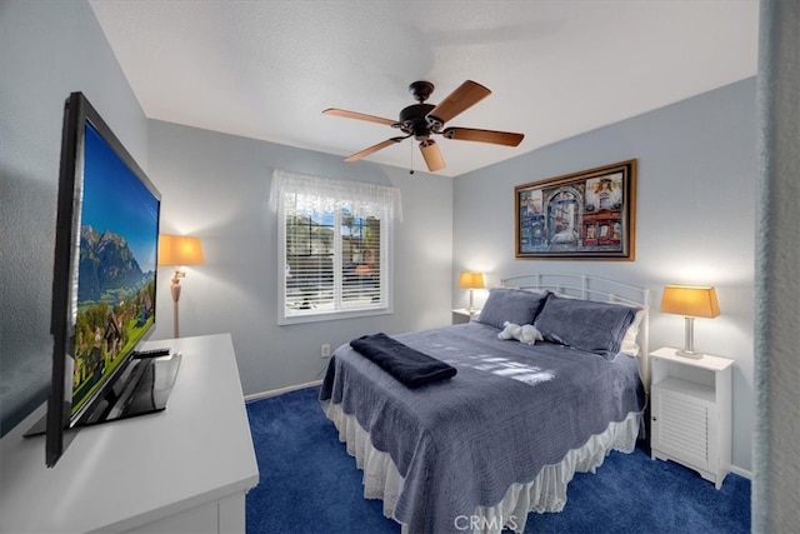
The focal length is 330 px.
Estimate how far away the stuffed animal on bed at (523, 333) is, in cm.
266.2
